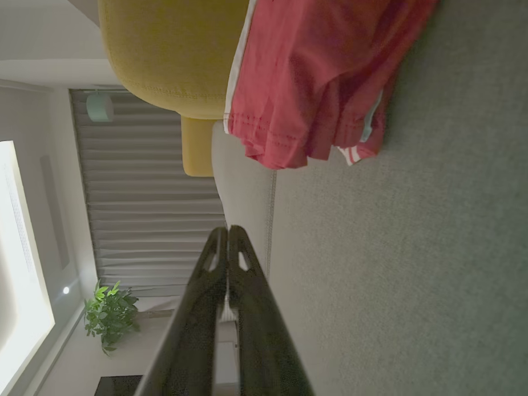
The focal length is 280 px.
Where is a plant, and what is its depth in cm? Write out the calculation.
Position in the image: (109, 308)
Edges: (86, 334), (131, 296)
Span in pixels = √((131 - 86)² + (334 - 296)²) = 59 px
Physical span ≈ 72.3 cm
Depth = focal length × physical span / span in pixels = 280 × 72.3 / 59 = 343.1 cm
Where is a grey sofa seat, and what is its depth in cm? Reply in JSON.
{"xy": [427, 254], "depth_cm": 14.5}
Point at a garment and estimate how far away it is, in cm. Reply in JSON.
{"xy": [330, 34], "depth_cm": 12.7}
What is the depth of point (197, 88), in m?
0.507
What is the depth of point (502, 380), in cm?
11.0
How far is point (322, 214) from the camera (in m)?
0.256
